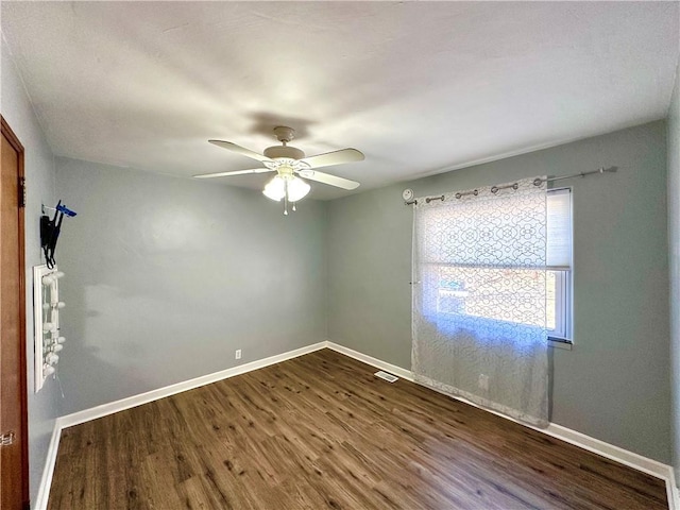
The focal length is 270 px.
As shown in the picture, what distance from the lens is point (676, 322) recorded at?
62.6 inches

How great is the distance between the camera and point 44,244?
6.22 ft

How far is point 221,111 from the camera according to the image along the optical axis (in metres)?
1.67

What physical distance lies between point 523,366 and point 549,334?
0.36 metres

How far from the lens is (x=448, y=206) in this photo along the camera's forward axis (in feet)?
9.57

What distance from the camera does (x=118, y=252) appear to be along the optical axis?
271cm

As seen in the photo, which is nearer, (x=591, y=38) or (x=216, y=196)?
(x=591, y=38)

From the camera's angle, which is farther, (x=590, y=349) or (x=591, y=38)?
(x=590, y=349)

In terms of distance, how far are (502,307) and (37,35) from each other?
3356 millimetres

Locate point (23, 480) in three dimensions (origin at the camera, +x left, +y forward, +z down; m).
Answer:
(1.57, 1.36, 1.12)

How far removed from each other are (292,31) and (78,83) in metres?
1.18

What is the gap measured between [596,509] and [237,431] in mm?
2521

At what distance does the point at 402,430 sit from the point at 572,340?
1576mm

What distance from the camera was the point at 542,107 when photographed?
1.68 meters

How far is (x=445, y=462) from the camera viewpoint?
2012 mm

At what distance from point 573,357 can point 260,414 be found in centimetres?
274

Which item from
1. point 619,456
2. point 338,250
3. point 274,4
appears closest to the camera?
point 274,4

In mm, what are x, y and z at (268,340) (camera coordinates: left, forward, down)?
(998, 3807, 1190)

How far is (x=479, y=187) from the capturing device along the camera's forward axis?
2.71 m

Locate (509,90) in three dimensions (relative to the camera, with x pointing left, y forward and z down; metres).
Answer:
(-0.93, 1.50, -0.90)

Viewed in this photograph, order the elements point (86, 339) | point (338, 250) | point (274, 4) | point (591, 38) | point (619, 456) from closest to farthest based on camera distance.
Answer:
point (274, 4) < point (591, 38) < point (619, 456) < point (86, 339) < point (338, 250)

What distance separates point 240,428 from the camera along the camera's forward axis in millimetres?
2404
